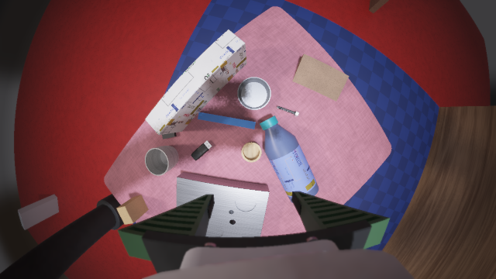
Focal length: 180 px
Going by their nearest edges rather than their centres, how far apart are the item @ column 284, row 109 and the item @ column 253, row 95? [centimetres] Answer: approximately 1.9 centimetres
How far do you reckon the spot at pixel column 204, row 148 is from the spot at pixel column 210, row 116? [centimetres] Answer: approximately 6.2 centimetres
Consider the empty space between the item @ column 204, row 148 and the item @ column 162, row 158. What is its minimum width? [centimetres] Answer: approximately 2.8 centimetres
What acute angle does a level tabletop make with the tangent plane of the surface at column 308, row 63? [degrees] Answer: approximately 26 deg
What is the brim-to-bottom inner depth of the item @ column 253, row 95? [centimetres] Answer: approximately 1.6 centimetres
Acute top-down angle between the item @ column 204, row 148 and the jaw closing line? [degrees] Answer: approximately 39 deg
